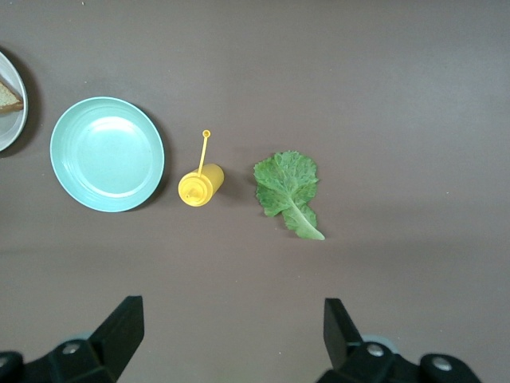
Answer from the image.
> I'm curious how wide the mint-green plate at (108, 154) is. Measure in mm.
~200 mm
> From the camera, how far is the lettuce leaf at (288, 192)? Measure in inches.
~21.3 in
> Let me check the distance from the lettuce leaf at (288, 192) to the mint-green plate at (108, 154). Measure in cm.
~33.0 cm
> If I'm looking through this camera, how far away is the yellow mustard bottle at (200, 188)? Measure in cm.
~41.0 cm
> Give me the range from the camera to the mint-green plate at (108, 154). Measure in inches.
~21.6 in
